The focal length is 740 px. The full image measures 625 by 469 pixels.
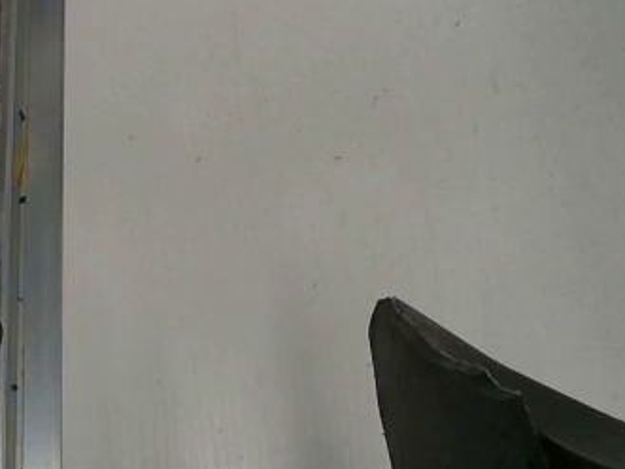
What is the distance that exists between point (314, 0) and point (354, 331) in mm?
172

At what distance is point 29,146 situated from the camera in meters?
0.375

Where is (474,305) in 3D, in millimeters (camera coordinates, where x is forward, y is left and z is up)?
(312, -65, -29)

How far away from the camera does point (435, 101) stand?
0.349 metres

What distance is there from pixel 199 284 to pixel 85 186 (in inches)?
3.13

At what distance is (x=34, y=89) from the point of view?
38.7 centimetres

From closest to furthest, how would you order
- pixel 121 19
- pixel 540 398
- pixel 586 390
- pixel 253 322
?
1. pixel 540 398
2. pixel 586 390
3. pixel 253 322
4. pixel 121 19

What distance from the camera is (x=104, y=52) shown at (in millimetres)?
381

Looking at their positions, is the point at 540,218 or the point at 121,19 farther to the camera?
the point at 121,19

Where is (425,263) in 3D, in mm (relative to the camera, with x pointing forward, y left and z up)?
(320, -47, -12)

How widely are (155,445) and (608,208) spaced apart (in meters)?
0.211

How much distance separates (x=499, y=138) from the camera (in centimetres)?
33.9

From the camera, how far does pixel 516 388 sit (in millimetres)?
103

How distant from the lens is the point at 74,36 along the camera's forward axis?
0.387 m

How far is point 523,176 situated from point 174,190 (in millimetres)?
156

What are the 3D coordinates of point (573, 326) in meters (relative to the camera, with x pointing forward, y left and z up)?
(0.305, -0.101, -0.036)

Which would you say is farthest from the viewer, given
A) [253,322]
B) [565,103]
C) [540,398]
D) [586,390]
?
[565,103]

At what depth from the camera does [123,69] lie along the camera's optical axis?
1.232 ft

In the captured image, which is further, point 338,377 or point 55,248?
point 55,248

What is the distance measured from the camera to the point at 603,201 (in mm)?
324

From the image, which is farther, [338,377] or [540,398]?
[338,377]

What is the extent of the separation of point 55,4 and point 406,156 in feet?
0.715

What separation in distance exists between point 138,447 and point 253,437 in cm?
4.9
